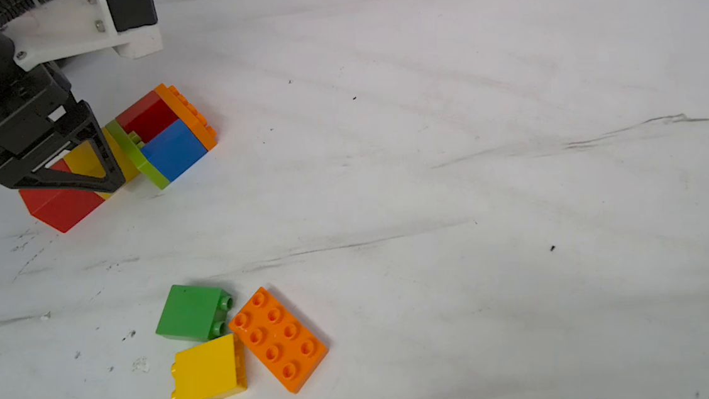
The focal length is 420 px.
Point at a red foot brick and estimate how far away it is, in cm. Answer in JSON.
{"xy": [60, 210], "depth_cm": 33.4}
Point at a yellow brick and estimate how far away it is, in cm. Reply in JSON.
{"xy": [209, 371], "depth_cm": 26.5}
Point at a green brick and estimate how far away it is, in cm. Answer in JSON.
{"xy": [191, 311], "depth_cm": 28.5}
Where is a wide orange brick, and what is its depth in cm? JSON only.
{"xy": [280, 339], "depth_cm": 27.5}
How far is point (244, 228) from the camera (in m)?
0.330
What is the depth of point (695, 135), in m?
0.323
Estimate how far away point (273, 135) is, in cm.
37.1
